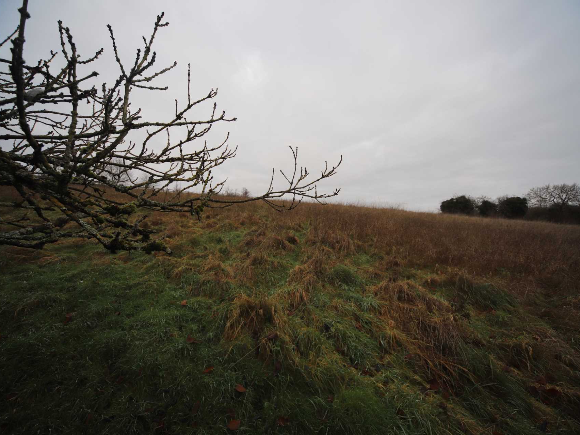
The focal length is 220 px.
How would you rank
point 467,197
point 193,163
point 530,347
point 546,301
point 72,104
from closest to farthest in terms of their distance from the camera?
point 72,104 → point 193,163 → point 530,347 → point 546,301 → point 467,197

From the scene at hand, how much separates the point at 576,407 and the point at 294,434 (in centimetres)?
284

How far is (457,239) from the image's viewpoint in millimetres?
6476

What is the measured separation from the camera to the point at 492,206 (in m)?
20.3

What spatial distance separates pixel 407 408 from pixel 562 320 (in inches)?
131

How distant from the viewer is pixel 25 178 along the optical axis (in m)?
1.19

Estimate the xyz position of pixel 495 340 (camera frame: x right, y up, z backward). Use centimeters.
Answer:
(277, -166, -275)

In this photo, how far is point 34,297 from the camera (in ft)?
10.1

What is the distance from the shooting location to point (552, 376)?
232cm

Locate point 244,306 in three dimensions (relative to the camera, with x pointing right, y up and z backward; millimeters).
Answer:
(-611, -1221, -2982)

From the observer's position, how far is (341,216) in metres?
7.54

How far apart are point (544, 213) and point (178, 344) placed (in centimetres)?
3168

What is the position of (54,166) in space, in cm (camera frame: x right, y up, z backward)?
(-142, 31, -139)

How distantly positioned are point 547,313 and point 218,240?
260 inches

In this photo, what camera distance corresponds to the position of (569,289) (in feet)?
12.8

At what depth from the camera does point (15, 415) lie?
179 cm

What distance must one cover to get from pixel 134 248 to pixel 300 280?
2.89m

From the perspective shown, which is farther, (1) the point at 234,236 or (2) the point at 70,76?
(1) the point at 234,236

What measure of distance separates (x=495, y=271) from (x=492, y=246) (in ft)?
5.21

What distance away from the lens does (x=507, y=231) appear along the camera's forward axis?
8245 millimetres

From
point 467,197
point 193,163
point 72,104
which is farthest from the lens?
point 467,197

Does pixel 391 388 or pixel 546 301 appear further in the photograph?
pixel 546 301

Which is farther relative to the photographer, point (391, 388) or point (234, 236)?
point (234, 236)
